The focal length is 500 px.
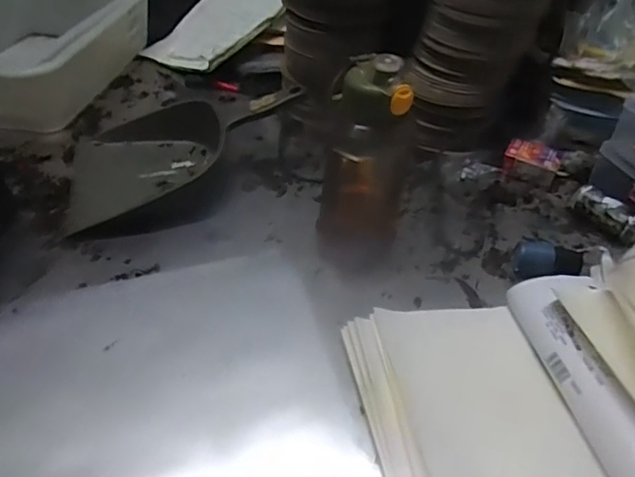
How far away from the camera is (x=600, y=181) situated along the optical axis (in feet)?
2.267

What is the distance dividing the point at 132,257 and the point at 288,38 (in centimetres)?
41.9

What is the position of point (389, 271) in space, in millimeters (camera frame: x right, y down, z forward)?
(86, 40, 606)

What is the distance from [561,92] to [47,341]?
0.719 meters

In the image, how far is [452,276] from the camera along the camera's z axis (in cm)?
61.0

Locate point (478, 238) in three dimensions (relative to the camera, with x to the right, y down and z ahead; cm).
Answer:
(21.0, 0.1, 65.6)

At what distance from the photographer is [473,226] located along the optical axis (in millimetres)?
670

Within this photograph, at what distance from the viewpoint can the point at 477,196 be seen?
710mm

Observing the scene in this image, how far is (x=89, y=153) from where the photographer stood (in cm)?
76.0

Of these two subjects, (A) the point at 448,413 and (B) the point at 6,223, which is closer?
(A) the point at 448,413

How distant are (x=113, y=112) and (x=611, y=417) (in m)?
0.806

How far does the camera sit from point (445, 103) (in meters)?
0.730

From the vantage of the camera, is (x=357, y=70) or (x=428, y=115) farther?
(x=428, y=115)

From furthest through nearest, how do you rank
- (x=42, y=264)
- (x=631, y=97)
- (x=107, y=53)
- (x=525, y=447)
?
1. (x=107, y=53)
2. (x=631, y=97)
3. (x=42, y=264)
4. (x=525, y=447)

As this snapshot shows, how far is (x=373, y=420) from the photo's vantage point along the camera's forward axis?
1.502ft

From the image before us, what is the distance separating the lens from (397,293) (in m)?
0.585

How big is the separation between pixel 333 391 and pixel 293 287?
0.133 m

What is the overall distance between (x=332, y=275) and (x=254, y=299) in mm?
102

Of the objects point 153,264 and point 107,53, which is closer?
point 153,264

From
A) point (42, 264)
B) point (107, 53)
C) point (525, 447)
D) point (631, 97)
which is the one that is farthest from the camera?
point (107, 53)

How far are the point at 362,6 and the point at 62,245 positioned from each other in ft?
1.725

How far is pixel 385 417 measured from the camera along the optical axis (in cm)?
45.7

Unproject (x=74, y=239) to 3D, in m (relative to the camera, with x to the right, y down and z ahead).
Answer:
(-0.300, 0.001, 0.620)
